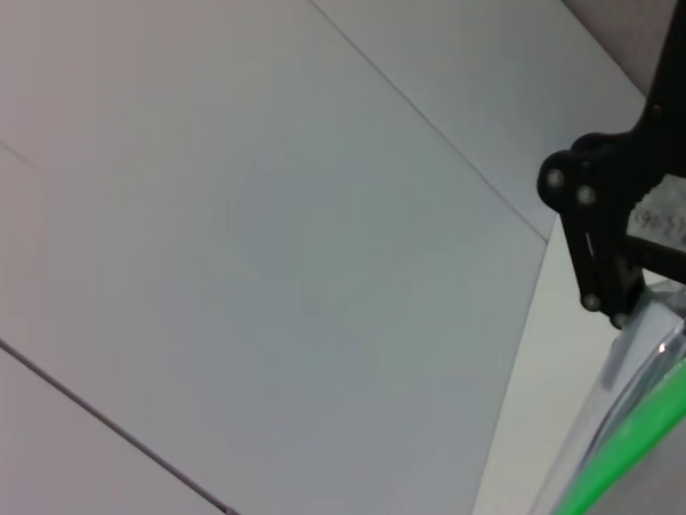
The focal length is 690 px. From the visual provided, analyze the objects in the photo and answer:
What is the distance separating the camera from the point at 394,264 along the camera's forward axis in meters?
0.496

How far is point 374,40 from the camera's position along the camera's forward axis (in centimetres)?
55.7

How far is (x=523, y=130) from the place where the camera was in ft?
2.093

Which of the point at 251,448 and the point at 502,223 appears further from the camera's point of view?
the point at 502,223

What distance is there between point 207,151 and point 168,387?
0.488 feet

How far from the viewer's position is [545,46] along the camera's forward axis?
0.691 metres

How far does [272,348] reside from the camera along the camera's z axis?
1.388 feet

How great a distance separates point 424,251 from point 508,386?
0.128 metres

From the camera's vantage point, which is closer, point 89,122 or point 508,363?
point 89,122

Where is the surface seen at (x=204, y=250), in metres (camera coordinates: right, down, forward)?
(-0.083, -0.004, 0.416)

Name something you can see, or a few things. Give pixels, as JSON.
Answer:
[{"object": "zipper", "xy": [623, 468]}]

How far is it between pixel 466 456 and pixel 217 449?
187mm

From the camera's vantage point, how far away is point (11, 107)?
376mm

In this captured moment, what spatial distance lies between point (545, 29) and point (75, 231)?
516mm

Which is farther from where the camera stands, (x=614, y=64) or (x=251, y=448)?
(x=614, y=64)

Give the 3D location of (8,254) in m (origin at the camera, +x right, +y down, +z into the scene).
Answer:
(-0.171, -0.002, 0.355)

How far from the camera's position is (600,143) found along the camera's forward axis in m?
0.156

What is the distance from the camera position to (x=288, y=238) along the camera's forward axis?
451mm
